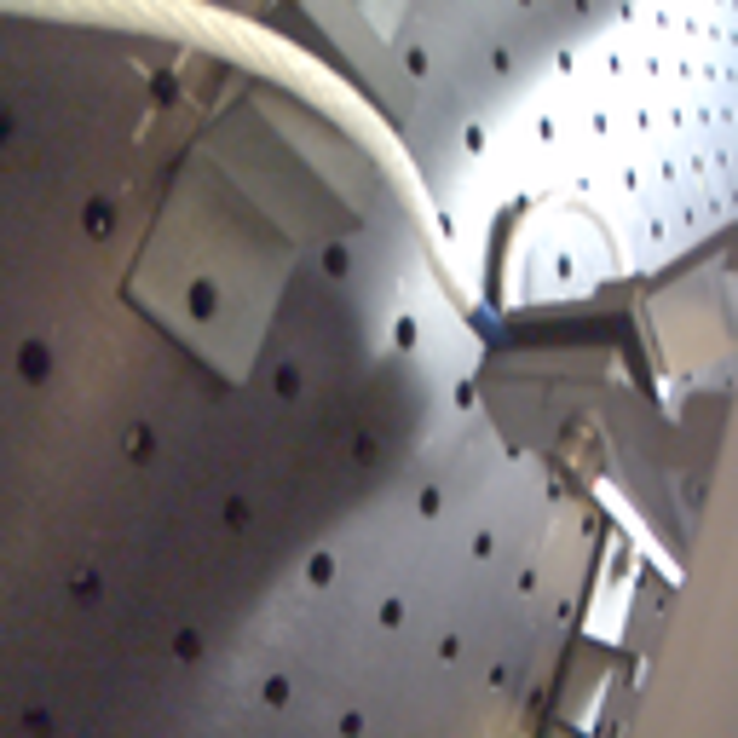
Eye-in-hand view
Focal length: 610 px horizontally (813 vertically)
<question>What distance separates the point at (x=469, y=181) from the point at (x=100, y=596)?
A) 24.4 cm B) 7.2 cm C) 13.2 cm D) 3.9 cm</question>
<answer>C)</answer>
<question>does the point at (x=418, y=487) exceed 30 cm in distance from the camera
A) No B) Yes</question>
<answer>A)</answer>
<question>How much is the distance from the point at (x=158, y=654) to the point at (x=418, y=487)?
A) 31.4 cm B) 3.9 cm C) 15.7 cm D) 7.9 cm</question>
<answer>D)</answer>
<question>Work out which of the point at (x=100, y=596) and the point at (x=469, y=469) is closer to the camera.
A) the point at (x=469, y=469) B) the point at (x=100, y=596)</question>
<answer>B)</answer>
<question>How far off is the point at (x=60, y=245) from whoever took this picture?
A) 11.3 cm B) 24.2 cm</question>
<answer>A)</answer>
